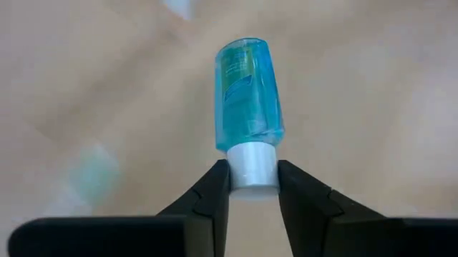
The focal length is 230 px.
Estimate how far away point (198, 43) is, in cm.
19.5
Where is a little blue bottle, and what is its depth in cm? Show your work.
Location: (248, 121)
Endpoints: (214, 120), (281, 117)
Span in pixels = √((281 - 214)² + (120 - 117)²) = 67 px
Physical span ≈ 3.1 cm
Distance = focal length × physical span / span in pixels = 230 × 3.1 / 67 = 10.6 cm
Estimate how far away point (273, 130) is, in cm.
10.0
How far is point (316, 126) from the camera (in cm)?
22.0
